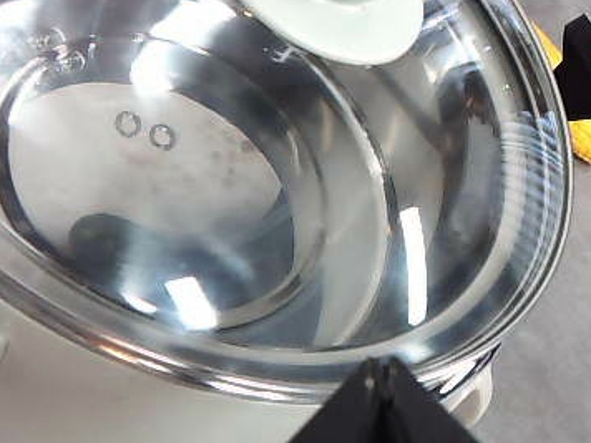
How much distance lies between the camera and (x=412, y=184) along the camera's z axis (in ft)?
1.055

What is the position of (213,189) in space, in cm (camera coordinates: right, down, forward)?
(-3.4, -1.3, 32.0)

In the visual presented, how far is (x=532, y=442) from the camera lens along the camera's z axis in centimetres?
38.5

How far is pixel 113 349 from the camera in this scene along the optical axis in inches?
6.76

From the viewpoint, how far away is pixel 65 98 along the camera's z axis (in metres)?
0.302

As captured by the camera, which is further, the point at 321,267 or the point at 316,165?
the point at 316,165

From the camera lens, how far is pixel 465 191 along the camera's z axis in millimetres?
293

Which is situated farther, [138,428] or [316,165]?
[316,165]

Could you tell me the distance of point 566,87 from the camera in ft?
1.598

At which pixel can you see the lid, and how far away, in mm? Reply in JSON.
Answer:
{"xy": [171, 133], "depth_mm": 322}

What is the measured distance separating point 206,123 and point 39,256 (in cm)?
16.6

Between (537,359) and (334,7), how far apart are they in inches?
11.20

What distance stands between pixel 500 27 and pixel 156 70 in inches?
5.66

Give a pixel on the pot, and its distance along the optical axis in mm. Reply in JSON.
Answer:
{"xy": [35, 428], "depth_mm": 206}

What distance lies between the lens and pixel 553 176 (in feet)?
0.887

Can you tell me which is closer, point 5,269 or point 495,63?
point 5,269

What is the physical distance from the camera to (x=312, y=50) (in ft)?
0.646

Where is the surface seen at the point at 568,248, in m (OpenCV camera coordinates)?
(0.176, 0.017, 0.472)

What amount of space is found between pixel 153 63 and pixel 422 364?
0.185 meters
